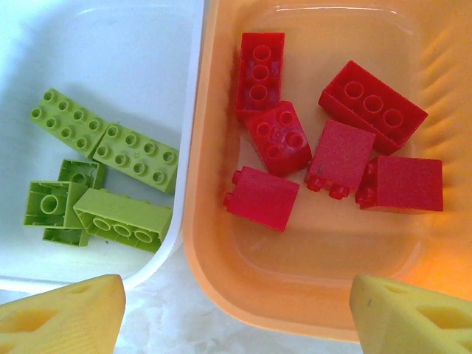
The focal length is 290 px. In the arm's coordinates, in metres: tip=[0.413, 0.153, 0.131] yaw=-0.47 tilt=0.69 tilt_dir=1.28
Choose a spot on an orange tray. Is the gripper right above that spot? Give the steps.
Orange tray: pixel (282, 282)
Spot straight below the gripper: (259, 266)
Offset right in the picture ~ 0.016 m
Offset up in the picture ~ -0.010 m
Picture right, in the arm's axes = (cos(yaw), sin(yaw)) = (cos(-0.47), sin(-0.47)) = (0.892, -0.453)
Picture up, in the arm's axes = (-sin(yaw), cos(yaw)) = (0.453, 0.892)
Move = offset right * picture right + offset up * picture up = 0.016 * (0.892, -0.453) + (-0.010) * (0.453, 0.892) = (0.010, -0.016) m
Goal = tip + move = (0.413, 0.153) + (0.010, -0.016) = (0.423, 0.137) m
Distance to move = sqrt(0.010**2 + (-0.016)**2) = 0.019 m
Lined up (within 0.02 m)? 0.019 < 0.02, so yes
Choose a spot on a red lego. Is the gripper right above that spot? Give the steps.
Red lego: pixel (356, 99)
Spot straight below the gripper: (259, 266)
Offset right in the picture ~ 0.070 m
Offset up in the picture ~ 0.110 m
Picture right, in the arm's axes = (cos(yaw), sin(yaw)) = (cos(-0.47), sin(-0.47)) = (0.892, -0.453)
Picture up, in the arm's axes = (-sin(yaw), cos(yaw)) = (0.453, 0.892)
Move = offset right * picture right + offset up * picture up = 0.070 * (0.892, -0.453) + 0.110 * (0.453, 0.892) = (0.112, 0.066) m
Goal = tip + move = (0.413, 0.153) + (0.112, 0.066) = (0.525, 0.219) m
Distance to move = sqrt(0.112**2 + 0.066**2) = 0.130 m
Lined up (within 0.02 m)? 0.130 >= 0.02, so no
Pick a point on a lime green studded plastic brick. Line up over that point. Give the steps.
Lime green studded plastic brick: pixel (57, 114)
Spot straight below the gripper: (259, 266)
Offset right in the picture ~ -0.154 m
Offset up in the picture ~ 0.114 m
Picture right, in the arm's axes = (cos(yaw), sin(yaw)) = (cos(-0.47), sin(-0.47)) = (0.892, -0.453)
Picture up, in the arm's axes = (-sin(yaw), cos(yaw)) = (0.453, 0.892)
Move = offset right * picture right + offset up * picture up = -0.154 * (0.892, -0.453) + 0.114 * (0.453, 0.892) = (-0.086, 0.171) m
Goal = tip + move = (0.413, 0.153) + (-0.086, 0.171) = (0.327, 0.324) m
Distance to move = sqrt((-0.086)**2 + 0.171**2) = 0.191 m
Lined up already (within 0.02 m)? 0.191 >= 0.02, so no
